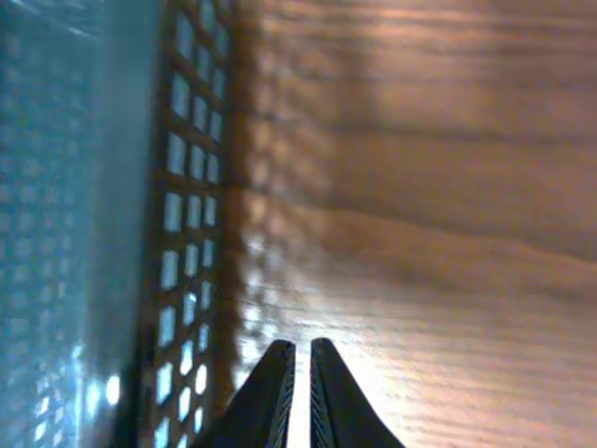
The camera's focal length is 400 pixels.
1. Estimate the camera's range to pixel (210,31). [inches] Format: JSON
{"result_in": 5.4}
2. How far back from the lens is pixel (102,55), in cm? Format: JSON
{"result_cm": 14.3}
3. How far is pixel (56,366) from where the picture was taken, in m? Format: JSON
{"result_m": 0.152}
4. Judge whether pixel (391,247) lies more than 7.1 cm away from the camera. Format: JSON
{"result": true}
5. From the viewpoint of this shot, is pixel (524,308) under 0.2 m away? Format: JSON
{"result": true}
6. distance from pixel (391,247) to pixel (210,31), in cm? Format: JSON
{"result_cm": 9.5}
